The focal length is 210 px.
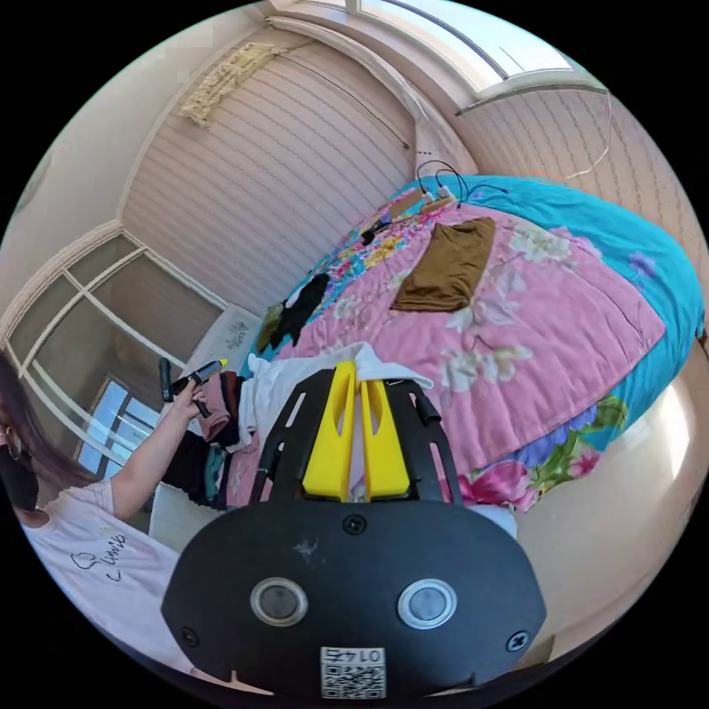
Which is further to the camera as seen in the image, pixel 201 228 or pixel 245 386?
pixel 201 228

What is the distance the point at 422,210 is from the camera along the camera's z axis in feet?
2.38

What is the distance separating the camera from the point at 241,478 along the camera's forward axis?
0.65 metres

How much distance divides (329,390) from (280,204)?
6.008 ft

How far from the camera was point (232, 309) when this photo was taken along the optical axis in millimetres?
1838

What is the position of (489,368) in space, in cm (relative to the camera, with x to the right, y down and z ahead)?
(19.5, 1.0, 26.4)

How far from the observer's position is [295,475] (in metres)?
0.06

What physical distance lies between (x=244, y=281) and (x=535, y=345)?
2.16m

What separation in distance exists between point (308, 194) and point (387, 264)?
1207 mm

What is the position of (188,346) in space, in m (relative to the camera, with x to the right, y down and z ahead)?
(-1.490, -0.134, 1.501)

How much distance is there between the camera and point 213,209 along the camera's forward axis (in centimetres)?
121.4

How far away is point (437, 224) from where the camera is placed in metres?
0.50

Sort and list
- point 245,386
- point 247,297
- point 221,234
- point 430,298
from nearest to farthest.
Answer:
point 430,298 < point 245,386 < point 221,234 < point 247,297

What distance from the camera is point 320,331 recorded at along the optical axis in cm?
76.6

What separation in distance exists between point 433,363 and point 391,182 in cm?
163.2

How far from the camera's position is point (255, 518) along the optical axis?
0.04 meters

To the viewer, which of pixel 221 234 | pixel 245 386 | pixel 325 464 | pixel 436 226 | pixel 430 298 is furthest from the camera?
pixel 221 234

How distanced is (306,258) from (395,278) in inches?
54.23

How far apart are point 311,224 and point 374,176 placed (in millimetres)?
633

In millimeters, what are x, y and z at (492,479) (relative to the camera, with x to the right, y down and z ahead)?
(176, 151, 205)

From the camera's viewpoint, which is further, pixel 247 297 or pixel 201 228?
pixel 247 297

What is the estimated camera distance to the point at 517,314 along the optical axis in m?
0.26

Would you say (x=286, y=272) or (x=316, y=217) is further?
(x=286, y=272)
